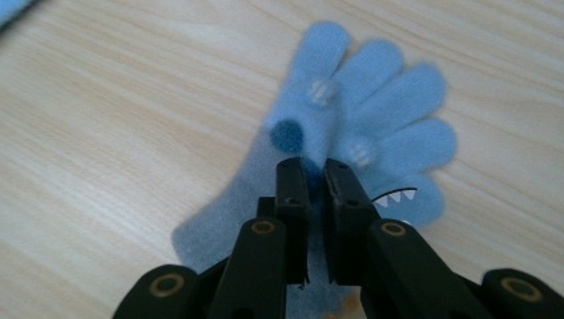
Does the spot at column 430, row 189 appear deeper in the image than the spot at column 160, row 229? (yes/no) no
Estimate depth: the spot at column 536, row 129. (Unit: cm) 11.4 cm
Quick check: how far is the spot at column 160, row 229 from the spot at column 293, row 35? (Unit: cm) 10.0 cm
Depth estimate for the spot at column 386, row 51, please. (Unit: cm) 10.9 cm
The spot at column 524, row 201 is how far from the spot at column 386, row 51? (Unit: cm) 8.0 cm
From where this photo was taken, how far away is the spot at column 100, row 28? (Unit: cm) 13.1 cm
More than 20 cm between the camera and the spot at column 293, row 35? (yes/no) no
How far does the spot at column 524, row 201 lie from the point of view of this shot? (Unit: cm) 11.2 cm
